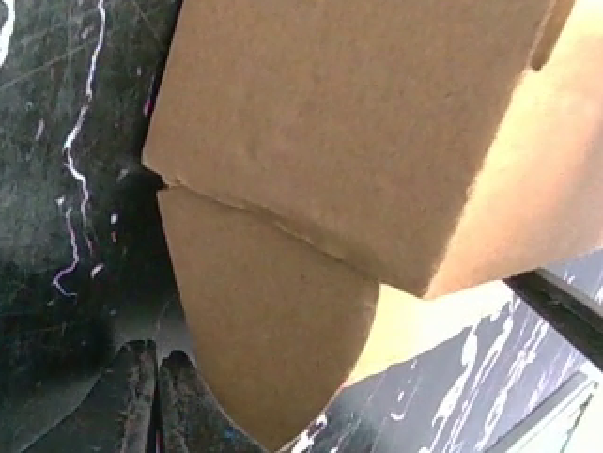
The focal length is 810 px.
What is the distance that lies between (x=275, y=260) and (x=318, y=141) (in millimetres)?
19

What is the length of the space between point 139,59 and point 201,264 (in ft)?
0.106

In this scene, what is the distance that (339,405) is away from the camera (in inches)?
10.04

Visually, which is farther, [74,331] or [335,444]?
[335,444]

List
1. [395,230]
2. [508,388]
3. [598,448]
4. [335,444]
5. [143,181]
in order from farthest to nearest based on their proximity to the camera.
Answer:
[598,448]
[508,388]
[335,444]
[143,181]
[395,230]

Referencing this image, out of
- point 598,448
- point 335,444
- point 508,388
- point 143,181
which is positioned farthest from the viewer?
point 598,448

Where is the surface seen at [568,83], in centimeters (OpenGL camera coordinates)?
(3.5, 1.9, -11.6)

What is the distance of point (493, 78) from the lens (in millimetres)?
100

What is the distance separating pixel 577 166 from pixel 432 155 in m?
0.046

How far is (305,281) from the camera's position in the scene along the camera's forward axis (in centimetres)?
11.6

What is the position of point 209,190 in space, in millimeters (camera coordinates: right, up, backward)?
(-14, 5, -120)

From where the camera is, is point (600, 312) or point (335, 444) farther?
point (335, 444)

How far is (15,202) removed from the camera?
0.110 metres

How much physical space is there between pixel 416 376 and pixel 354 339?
20.2 cm

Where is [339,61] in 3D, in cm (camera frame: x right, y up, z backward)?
(0.4, 2.1, -10.9)

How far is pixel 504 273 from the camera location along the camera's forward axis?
133 mm

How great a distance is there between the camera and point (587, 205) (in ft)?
0.524

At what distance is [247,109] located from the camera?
0.116 meters

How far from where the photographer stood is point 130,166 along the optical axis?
12.7cm

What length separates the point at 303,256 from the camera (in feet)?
0.379

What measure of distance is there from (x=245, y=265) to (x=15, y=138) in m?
0.038
